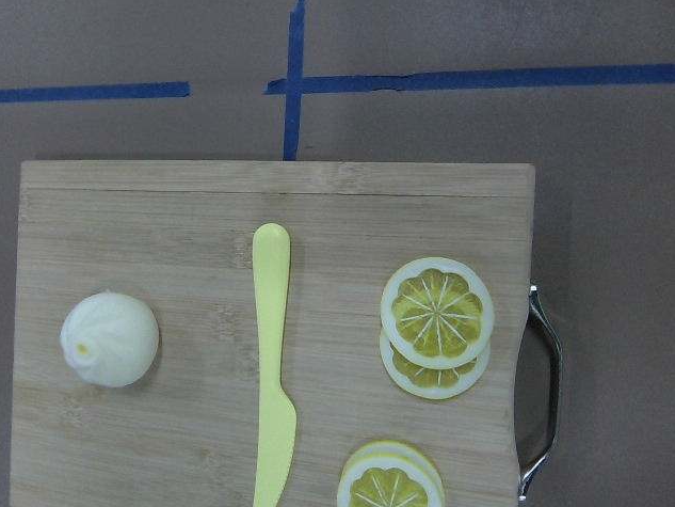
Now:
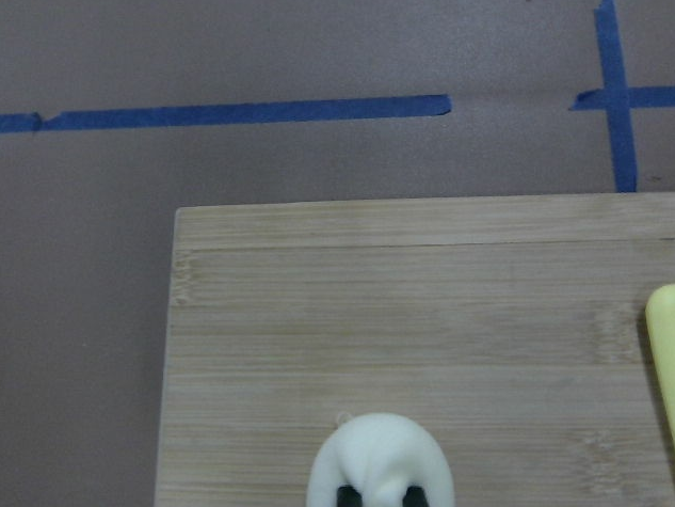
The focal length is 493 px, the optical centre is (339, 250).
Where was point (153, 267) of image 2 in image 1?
[20, 195]
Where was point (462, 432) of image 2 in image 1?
[157, 301]
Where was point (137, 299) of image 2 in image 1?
[12, 214]
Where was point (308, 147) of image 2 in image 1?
[103, 119]
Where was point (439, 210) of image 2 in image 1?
[158, 168]
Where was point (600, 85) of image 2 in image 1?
[285, 76]
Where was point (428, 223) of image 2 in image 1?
[151, 176]
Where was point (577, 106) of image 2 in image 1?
[267, 91]
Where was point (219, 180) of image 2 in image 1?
[54, 140]
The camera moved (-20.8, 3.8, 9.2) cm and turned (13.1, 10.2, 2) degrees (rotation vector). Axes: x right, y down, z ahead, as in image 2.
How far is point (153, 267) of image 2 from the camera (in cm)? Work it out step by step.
Same point in image 1: (20, 195)
Lens distortion: small
Corrected for the turn = (20, 195) rotated by (-13.1, -10.2, -2) degrees = (-124, 323)
Disparity in x = -124 - 153 = -277 px
Pixels from centre = -124 - 339 = -463 px
Depth = (focal length * move right - pixels from centre * move ahead) / disparity = (493 * (-20.8) - (-463) * 9.2) / (-277) = (-10254.4 - (-4259.6)) / (-277) = -5994.8 / (-277) = 21.6 cm
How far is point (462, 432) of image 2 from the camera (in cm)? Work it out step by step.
Same point in image 1: (157, 301)
Lens distortion: small
Corrected for the turn = (157, 301) rotated by (-13.1, -10.2, -2) degrees = (39, 440)
Disparity in x = 39 - 462 = -423 px
Pixels from centre = 39 - 339 = -300 px
Depth = (focal length * move right - pixels from centre * move ahead) / disparity = (493 * (-20.8) - (-300) * 9.2) / (-423) = (-10254.4 - (-2760)) / (-423) = -7494.4 / (-423) = 17.7 cm
